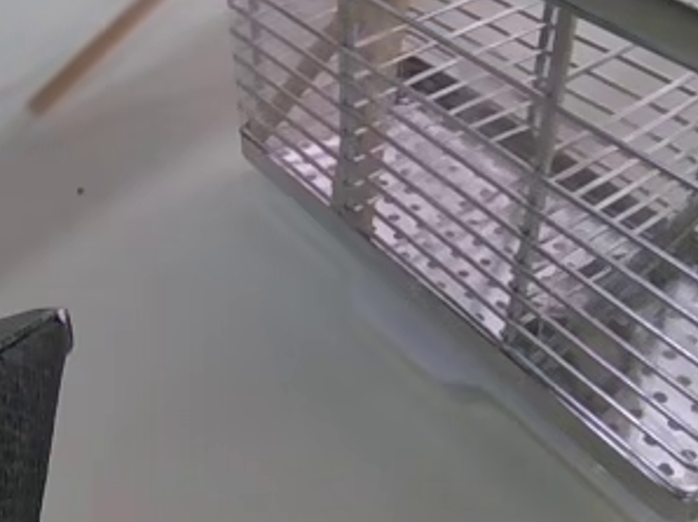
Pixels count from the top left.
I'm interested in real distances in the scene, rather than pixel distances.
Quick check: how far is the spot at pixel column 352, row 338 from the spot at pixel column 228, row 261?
6 cm
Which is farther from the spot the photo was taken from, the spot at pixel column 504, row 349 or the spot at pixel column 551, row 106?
the spot at pixel column 504, row 349
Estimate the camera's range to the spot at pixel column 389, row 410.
27 cm
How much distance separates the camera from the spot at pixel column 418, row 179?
30 cm
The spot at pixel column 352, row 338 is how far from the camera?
29 cm
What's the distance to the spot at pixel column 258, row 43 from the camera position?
31 cm
